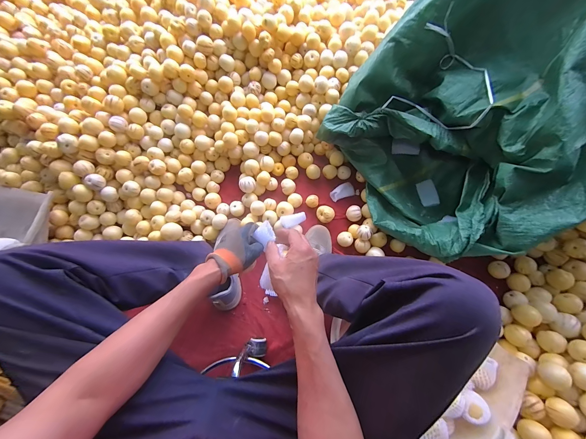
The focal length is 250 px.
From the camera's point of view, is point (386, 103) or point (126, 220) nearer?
point (386, 103)

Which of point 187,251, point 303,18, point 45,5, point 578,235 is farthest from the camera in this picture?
point 45,5

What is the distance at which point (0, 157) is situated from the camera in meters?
0.875

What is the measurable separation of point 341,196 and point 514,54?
22.68 inches

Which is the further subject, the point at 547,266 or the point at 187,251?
the point at 547,266

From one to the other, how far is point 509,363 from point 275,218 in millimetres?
731

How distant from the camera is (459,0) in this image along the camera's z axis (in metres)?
0.611

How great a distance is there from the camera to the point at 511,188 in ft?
1.929

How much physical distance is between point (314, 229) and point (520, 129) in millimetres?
579

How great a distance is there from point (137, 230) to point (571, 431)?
49.19 inches

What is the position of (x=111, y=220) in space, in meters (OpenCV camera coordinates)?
(-0.620, 0.004, 0.843)

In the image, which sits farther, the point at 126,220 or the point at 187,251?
the point at 126,220

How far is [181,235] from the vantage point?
814 mm

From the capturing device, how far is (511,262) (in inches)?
30.53

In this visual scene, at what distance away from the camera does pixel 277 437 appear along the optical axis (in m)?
0.342

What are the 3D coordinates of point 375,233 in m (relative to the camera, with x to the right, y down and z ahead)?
(0.269, 0.045, 0.806)

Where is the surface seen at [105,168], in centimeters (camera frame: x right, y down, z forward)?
(-63.6, -17.3, 83.8)

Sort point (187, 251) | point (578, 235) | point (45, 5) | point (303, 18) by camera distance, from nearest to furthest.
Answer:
point (187, 251) < point (578, 235) < point (303, 18) < point (45, 5)

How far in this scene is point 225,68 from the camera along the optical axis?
879mm

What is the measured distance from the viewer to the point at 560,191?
58.2 centimetres

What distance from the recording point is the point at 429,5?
0.621 m

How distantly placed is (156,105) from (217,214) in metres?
0.453

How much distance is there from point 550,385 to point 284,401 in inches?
27.44
